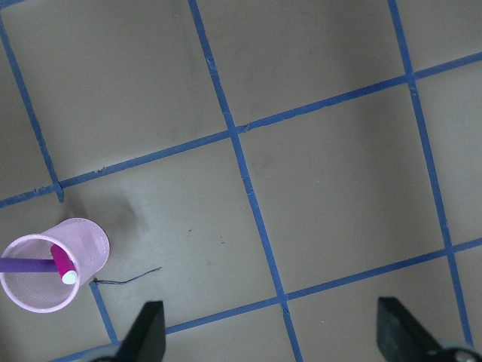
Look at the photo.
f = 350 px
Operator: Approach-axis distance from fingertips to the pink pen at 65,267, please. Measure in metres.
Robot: 0.231 metres.
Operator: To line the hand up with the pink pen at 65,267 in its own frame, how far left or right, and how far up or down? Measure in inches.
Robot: 8.4 inches to the left, 2.6 inches down.
